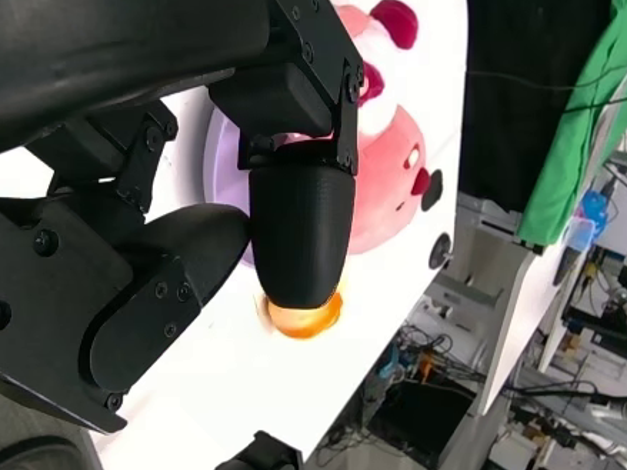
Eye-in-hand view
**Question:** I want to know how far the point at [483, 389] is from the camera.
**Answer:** Its depth is about 154.6 cm.

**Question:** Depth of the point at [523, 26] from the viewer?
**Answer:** It's 88.6 cm away.

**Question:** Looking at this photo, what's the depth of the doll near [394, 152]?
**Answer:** The depth is 36.7 cm.

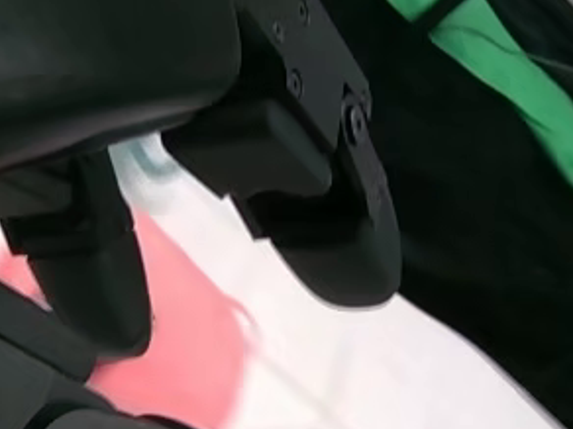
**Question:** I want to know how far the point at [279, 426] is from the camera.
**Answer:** Its depth is about 44.5 cm.

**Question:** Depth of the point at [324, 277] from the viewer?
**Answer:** It's 14.9 cm away.

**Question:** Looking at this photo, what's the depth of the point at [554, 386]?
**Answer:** The depth is 98.3 cm.

